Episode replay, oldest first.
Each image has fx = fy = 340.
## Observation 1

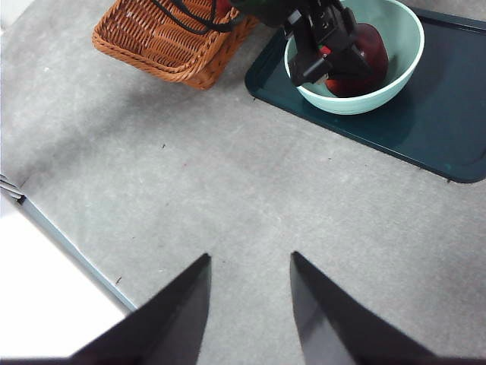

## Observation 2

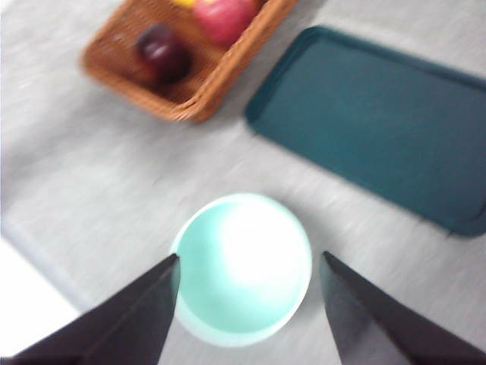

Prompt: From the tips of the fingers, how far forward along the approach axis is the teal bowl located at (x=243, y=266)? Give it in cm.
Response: Approx. 16.5 cm

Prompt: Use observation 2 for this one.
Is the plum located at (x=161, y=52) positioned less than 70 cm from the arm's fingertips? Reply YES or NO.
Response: YES

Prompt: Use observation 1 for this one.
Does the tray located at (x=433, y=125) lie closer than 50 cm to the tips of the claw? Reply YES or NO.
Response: YES

